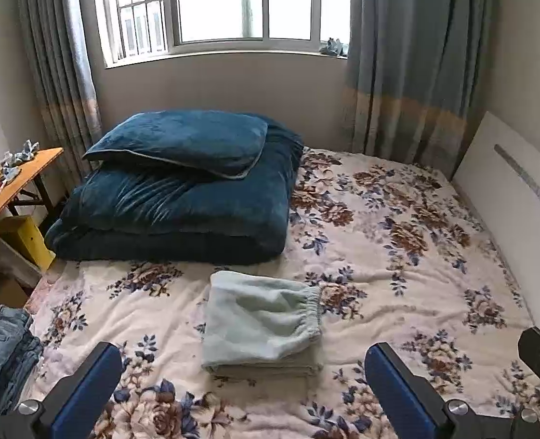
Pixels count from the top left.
Prompt: Compared with the surface at (x=28, y=73), is the surface at (x=129, y=427) closer to the camera?
[1] No
[2] Yes
Response: [2]

Prompt: Is the surface at (x=287, y=4) out past 300 centimeters from the camera?
[1] No
[2] Yes
Response: [1]

Prompt: Estimate the distance from the camera to the surface at (x=439, y=434).
[1] 12.2 centimeters
[2] 5.9 centimeters
Response: [2]

Prompt: What's the camera depth reading for the surface at (x=296, y=438)?
[1] 51.6 centimeters
[2] 148.6 centimeters
[3] 30.4 centimeters
[4] 87.6 centimeters
Response: [1]

Prompt: What's the distance from my viewpoint to the surface at (x=243, y=338)?
[1] 18.2 centimeters
[2] 62.4 centimeters
[3] 41.4 centimeters
[4] 27.5 centimeters
Response: [2]

